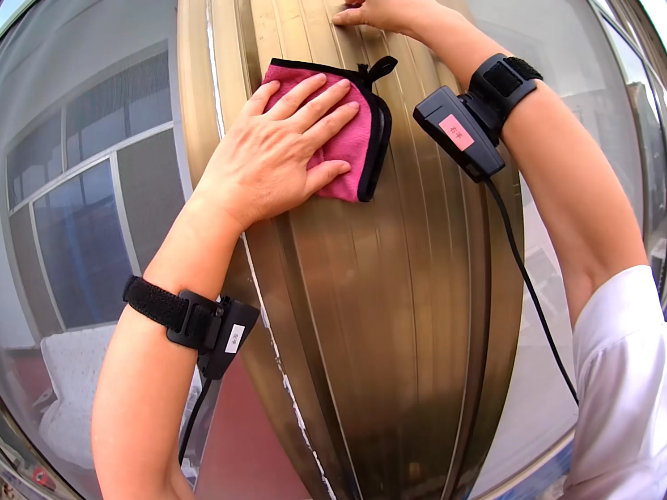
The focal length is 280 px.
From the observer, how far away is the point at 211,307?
168mm

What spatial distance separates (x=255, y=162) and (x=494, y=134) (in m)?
0.178

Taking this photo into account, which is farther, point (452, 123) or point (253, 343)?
point (253, 343)

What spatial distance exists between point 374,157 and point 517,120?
141 millimetres

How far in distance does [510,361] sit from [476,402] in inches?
3.20

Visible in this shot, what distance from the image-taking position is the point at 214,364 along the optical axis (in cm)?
18.7

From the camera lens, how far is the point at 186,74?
199 mm

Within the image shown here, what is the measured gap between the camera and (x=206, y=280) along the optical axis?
16.6 centimetres

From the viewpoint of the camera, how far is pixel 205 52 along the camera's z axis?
0.642ft

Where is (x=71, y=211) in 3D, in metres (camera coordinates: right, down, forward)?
(-1.884, -0.277, 1.295)

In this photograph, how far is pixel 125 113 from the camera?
220.8cm

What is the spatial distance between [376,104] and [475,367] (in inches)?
14.38

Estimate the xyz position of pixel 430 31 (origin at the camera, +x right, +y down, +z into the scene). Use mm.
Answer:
(73, -160, 145)

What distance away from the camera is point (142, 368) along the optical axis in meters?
0.119

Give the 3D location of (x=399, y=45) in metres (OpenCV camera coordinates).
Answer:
(0.079, -0.235, 0.247)

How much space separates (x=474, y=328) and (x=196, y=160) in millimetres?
381

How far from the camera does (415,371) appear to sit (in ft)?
1.971

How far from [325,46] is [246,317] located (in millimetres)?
279

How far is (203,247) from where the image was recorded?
16.8 cm
